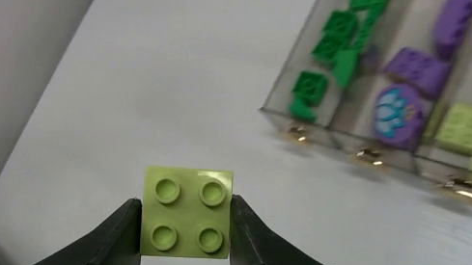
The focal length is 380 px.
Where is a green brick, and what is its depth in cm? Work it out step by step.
Position in the image: (185, 203)
Opposite edges: (184, 256), (189, 168)
Apparent span = √((189 - 184)² + (256 - 168)²) = 88 px
Actual span ≈ 3.1 cm
Distance from the camera = focal length · actual span / apparent span = 380 · 3.1 / 88 = 13.4 cm
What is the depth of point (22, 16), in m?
0.813
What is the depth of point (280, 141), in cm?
46.7
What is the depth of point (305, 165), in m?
0.438
